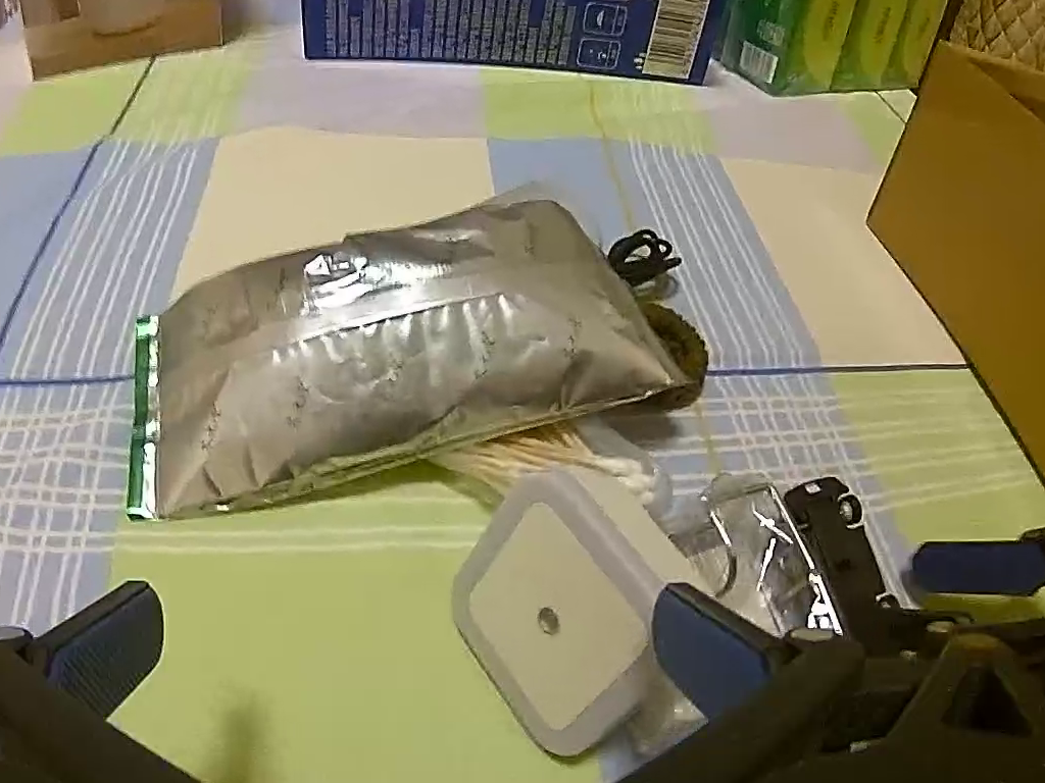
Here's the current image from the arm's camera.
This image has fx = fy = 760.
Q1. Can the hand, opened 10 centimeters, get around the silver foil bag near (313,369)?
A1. Yep

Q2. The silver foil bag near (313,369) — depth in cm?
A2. Approximately 24.3 centimeters

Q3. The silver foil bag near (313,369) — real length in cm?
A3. Approximately 17.4 centimeters

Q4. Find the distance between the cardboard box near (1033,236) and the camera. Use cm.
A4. Approximately 26.3 centimeters

